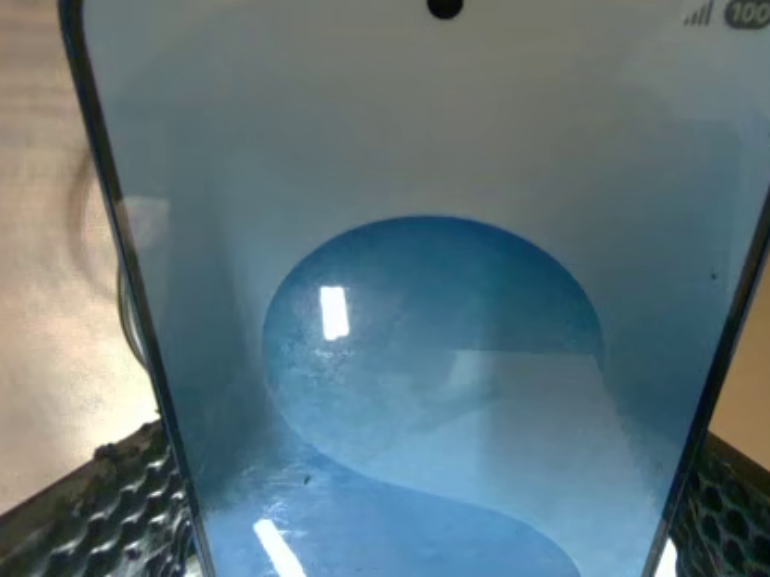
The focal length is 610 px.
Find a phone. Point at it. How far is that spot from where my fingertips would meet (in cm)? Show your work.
Where the fingertips would meet: pixel (436, 457), depth ≈ 9.5 cm
Phone: pixel (448, 141), depth ≈ 6.4 cm
Forward = object depth − fingertip depth = 6.4 − 9.5 = -3.1 cm
Right of the fingertips ≈ 0.2 cm
Down from the fingertips ≈ -4.4 cm
Total distance = √(forward² + right² + down²) = √((-3.1)² + 0.2² + (-4.4)²) = 5.4 cm
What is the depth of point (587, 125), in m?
0.063
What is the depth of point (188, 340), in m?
0.077
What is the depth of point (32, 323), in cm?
19.8
